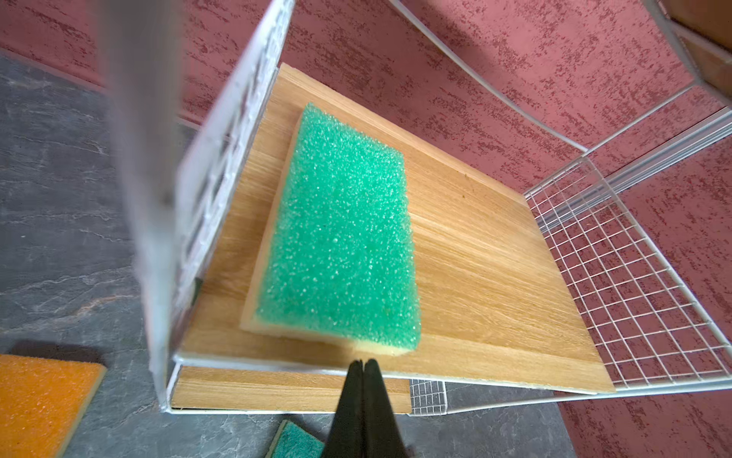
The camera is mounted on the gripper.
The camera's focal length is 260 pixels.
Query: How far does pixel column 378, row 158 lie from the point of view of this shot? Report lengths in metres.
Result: 0.158 m
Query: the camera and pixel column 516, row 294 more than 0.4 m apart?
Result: No
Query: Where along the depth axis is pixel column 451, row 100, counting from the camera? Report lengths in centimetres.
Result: 42.4 cm
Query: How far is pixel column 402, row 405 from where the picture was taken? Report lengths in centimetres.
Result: 35.8 cm
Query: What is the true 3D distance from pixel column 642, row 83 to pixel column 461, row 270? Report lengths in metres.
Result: 0.520 m
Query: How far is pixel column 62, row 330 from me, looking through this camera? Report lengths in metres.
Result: 0.238 m
